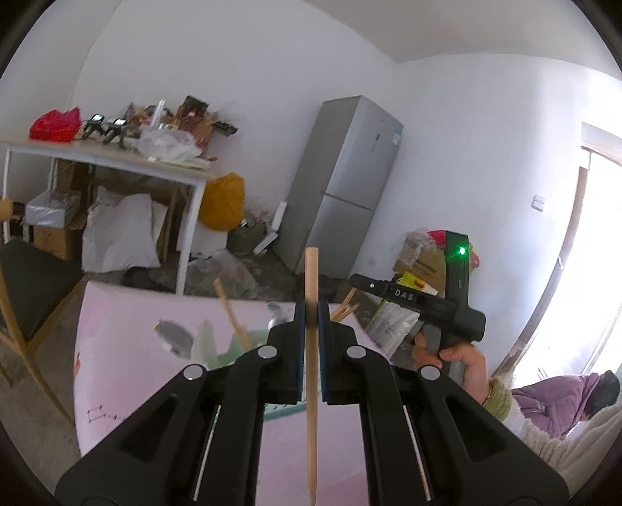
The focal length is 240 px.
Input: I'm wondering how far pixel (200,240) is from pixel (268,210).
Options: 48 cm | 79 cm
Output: 79 cm
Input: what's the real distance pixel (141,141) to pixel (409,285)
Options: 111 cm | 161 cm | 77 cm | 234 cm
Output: 161 cm
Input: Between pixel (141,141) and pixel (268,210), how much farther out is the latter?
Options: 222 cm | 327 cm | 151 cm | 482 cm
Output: 151 cm
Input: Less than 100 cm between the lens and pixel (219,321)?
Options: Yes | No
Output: Yes
